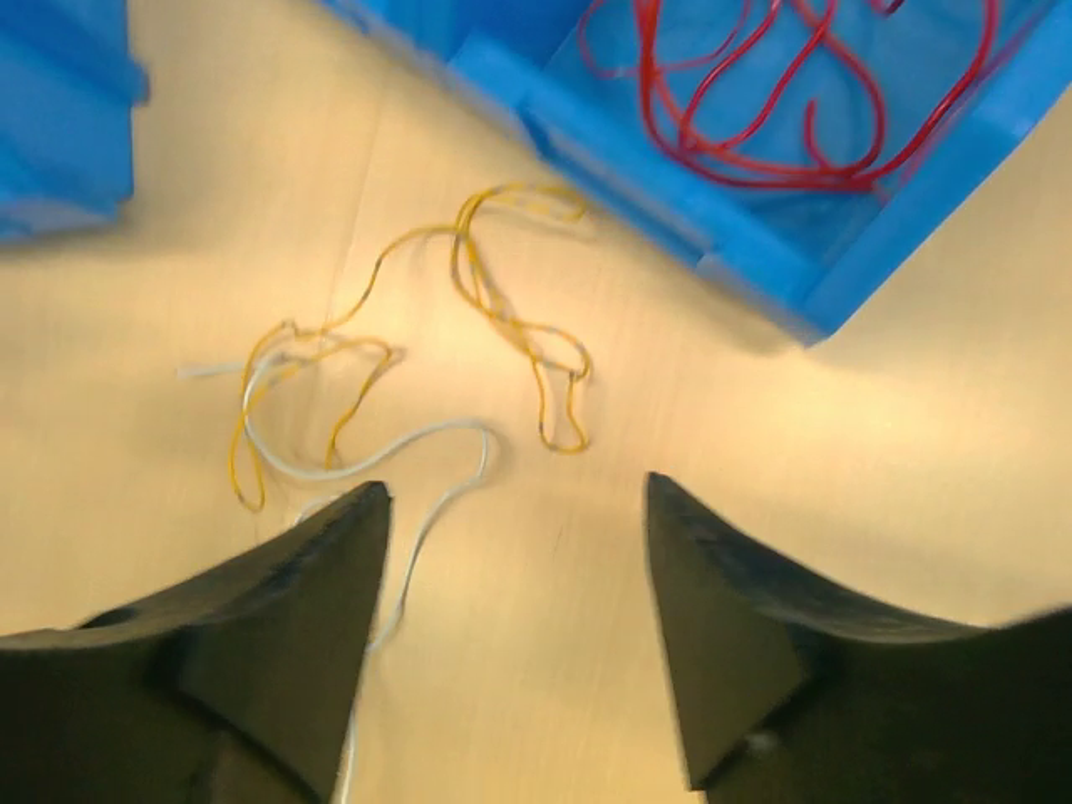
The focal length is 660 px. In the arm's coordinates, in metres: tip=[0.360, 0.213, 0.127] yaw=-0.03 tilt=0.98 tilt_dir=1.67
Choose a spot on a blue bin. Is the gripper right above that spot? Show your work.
Blue bin: at (72, 84)
Where the gripper would land: (577, 483)
Error right in the image ≈ -0.189 m
Error up in the image ≈ 0.156 m
Image right, in the arm's axes = (cos(yaw), sin(yaw)) = (cos(-0.03), sin(-0.03)) = (1.000, -0.030)
Image up, in the arm's axes = (-sin(yaw), cos(yaw)) = (0.030, 1.000)
Move = error right × image right + error up × image up = -0.189 × (1.000, -0.030) + 0.156 × (0.030, 1.000) = (-0.184, 0.162) m
New position = tip + move = (0.360, 0.213) + (-0.184, 0.162) = (0.176, 0.375) m
Distance to move = √((-0.184)² + 0.162²) = 0.245 m
Lined up (within 0.02 m)? 0.245 ≥ 0.02, so no
